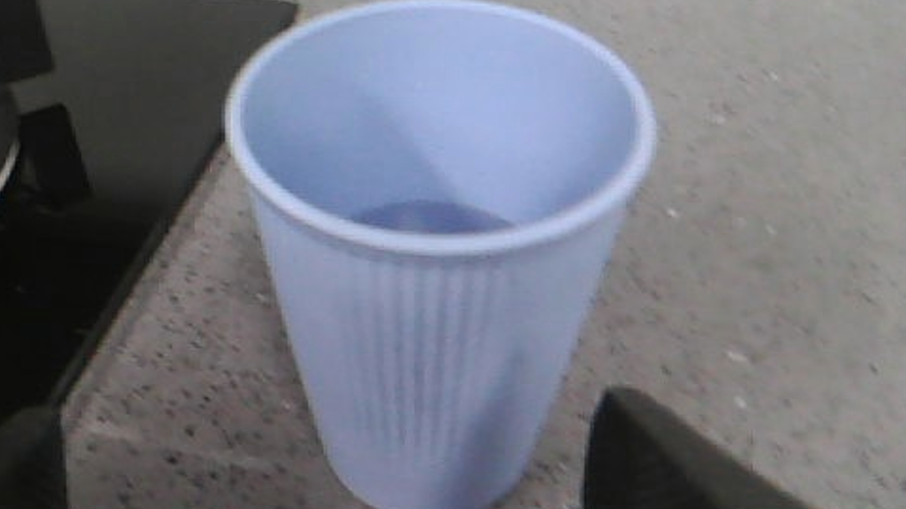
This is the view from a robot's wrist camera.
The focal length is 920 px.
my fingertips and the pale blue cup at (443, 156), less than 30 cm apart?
Yes.
